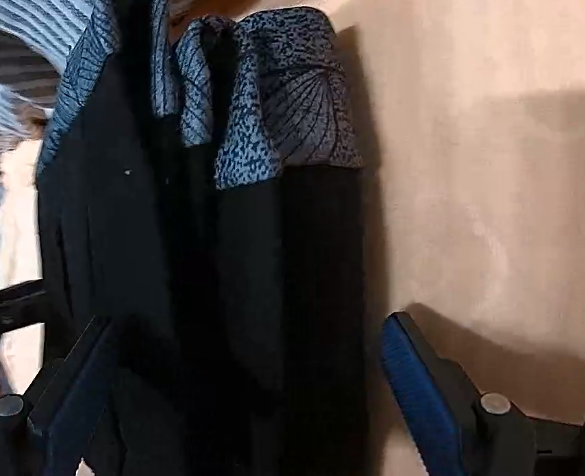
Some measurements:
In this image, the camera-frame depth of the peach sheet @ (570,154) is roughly 0.089 metres.
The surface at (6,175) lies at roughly 0.493 metres from the camera.
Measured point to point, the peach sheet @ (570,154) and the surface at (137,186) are 0.110 metres apart.
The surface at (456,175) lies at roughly 0.111 metres from the camera.
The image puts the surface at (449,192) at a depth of 0.113 metres.
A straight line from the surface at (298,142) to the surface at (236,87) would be 0.021 metres long.
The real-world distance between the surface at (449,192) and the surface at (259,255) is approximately 0.056 metres.
